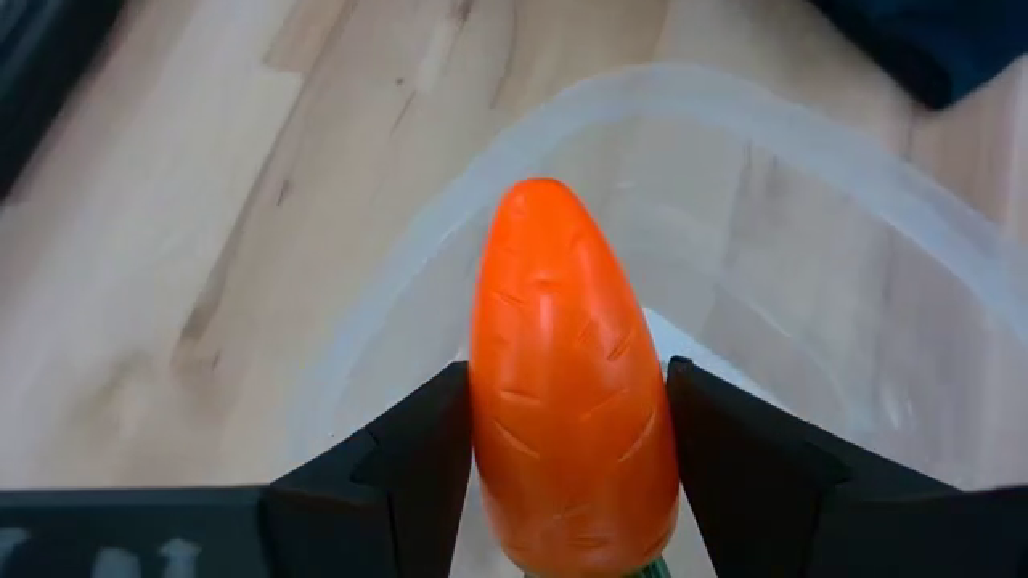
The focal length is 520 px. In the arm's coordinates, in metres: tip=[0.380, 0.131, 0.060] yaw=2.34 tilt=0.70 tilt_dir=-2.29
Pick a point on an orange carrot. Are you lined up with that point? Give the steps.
Orange carrot: at (571, 378)
Spot straight below the gripper: (567, 385)
Error right in the picture ≈ 0.000 m
Error up in the picture ≈ -0.004 m
Picture right, in the arm's axes = (cos(yaw), sin(yaw)) = (cos(2.34), sin(2.34)) = (-0.696, 0.718)
Picture up, in the arm's axes = (-sin(yaw), cos(yaw)) = (-0.718, -0.696)
Move = error right * picture right + error up * picture up = 0.000 * (-0.696, 0.718) + (-0.004) * (-0.718, -0.696) = (0.003, 0.003) m
Goal = tip + move = (0.380, 0.131) + (0.003, 0.003) = (0.383, 0.134) m
Length of the move = sqrt(0.003^2 + 0.003^2) = 0.004 m
Lined up (within 0.02 m)? 0.004 < 0.02, so yes
